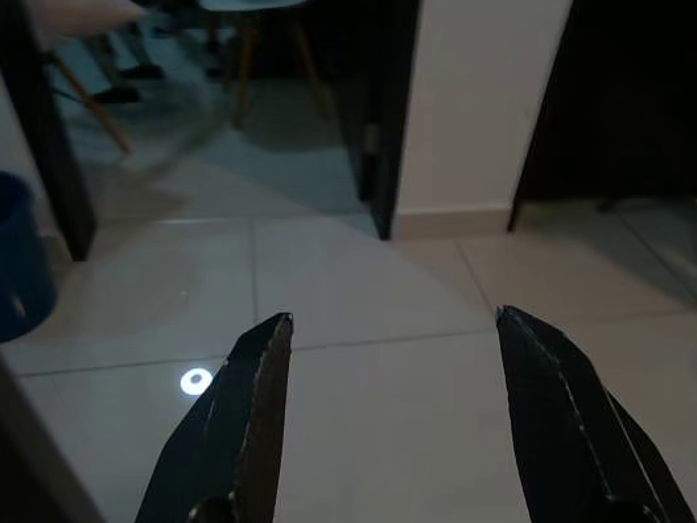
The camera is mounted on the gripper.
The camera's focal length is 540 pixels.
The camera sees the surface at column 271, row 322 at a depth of 10.6 cm.
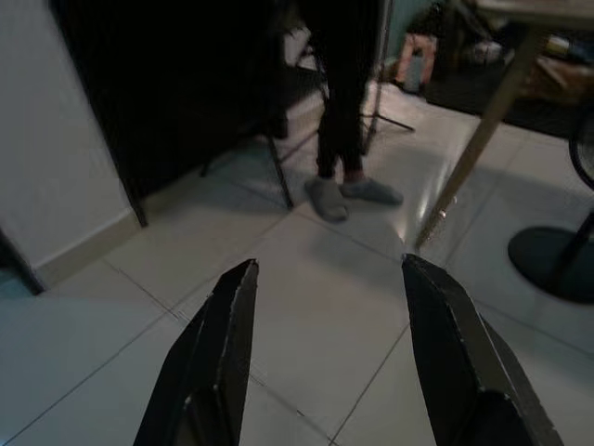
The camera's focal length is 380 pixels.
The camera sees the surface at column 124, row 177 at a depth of 108.5 cm.
